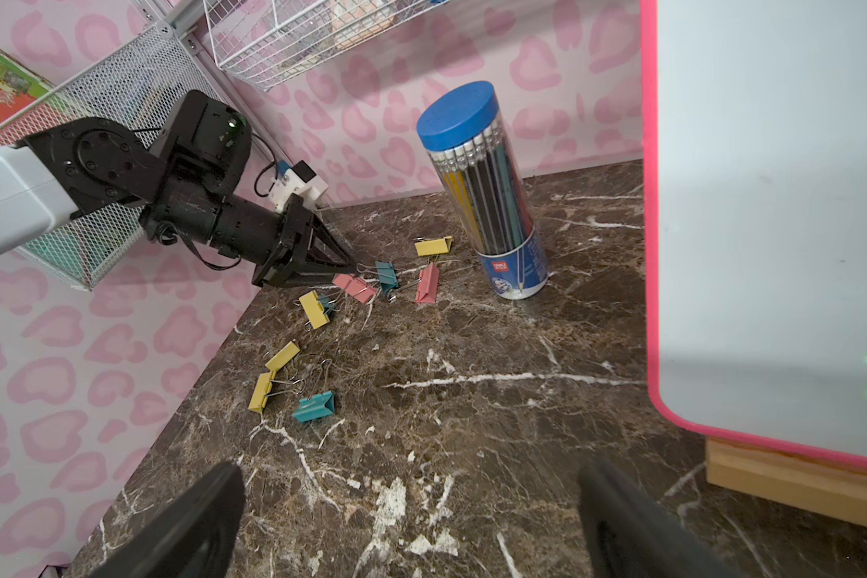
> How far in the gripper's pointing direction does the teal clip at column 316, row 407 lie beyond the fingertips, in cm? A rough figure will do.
About 25 cm.
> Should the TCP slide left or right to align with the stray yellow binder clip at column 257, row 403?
Left.
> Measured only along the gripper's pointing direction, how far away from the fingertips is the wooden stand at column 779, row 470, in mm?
About 59 mm.
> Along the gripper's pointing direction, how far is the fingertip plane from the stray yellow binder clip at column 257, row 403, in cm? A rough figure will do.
About 30 cm.
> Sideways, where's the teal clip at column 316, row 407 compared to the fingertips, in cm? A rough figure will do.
11 cm to the left.
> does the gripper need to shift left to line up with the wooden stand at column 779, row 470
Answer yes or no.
No.
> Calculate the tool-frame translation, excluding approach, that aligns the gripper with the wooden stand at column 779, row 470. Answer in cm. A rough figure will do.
19 cm to the right / 7 cm down.
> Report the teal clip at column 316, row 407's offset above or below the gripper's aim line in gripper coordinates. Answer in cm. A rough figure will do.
23 cm down.
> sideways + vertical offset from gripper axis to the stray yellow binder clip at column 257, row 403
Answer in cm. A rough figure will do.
20 cm to the left / 27 cm down.
